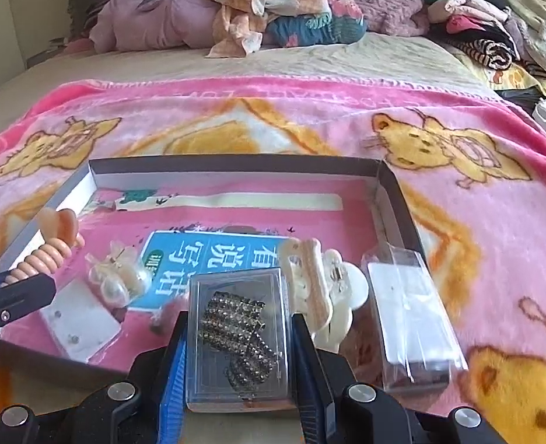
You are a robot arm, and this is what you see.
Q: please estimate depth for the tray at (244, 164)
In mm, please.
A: 337
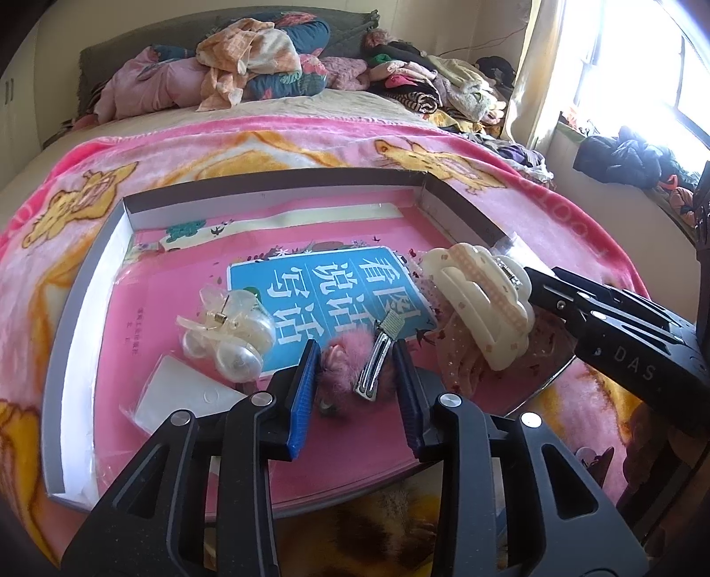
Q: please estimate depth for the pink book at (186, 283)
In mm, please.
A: 158
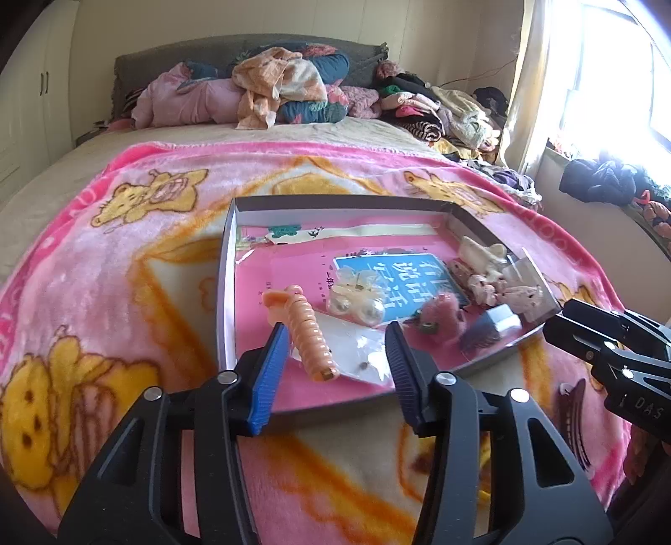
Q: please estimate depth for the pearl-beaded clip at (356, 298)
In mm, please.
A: 182
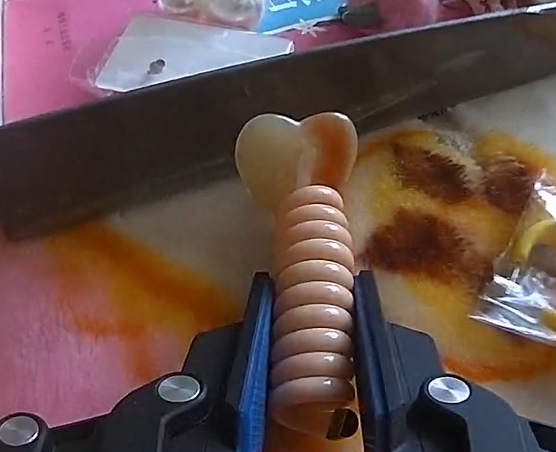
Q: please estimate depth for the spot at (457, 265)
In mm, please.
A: 138
